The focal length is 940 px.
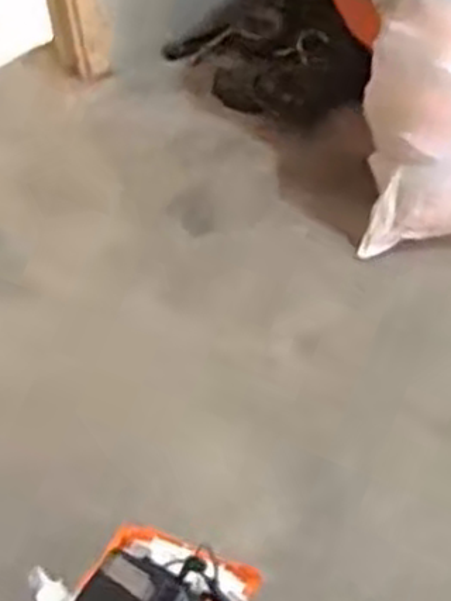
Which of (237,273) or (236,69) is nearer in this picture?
(237,273)

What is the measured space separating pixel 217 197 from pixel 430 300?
478 millimetres

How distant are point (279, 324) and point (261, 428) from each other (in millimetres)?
193

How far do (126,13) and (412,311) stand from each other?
97.5 cm

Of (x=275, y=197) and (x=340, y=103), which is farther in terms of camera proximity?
(x=340, y=103)

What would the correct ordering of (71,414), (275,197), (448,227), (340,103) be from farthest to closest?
1. (340,103)
2. (275,197)
3. (448,227)
4. (71,414)

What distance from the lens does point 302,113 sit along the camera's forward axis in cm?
201.2

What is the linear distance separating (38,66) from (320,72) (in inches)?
24.73

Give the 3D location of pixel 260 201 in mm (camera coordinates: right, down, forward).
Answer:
(65, -186, 1763)

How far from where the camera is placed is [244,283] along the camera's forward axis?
1.570 metres

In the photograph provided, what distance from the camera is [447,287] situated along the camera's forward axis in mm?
1540

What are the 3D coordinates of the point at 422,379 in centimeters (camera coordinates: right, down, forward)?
(29.5, 11.8, 140.2)

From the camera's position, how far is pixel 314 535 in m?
1.258

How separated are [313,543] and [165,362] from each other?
360 millimetres

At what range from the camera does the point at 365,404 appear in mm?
1377

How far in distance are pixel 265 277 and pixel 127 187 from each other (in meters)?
0.373

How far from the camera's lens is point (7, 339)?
1420 mm

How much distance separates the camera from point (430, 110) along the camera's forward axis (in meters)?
1.469

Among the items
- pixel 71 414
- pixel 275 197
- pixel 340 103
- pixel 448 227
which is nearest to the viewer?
pixel 71 414

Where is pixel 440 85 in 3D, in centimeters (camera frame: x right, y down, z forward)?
(33.4, -33.5, 144.7)

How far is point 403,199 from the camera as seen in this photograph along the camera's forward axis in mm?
1536

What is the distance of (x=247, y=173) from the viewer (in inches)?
71.84

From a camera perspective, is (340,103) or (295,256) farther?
(340,103)
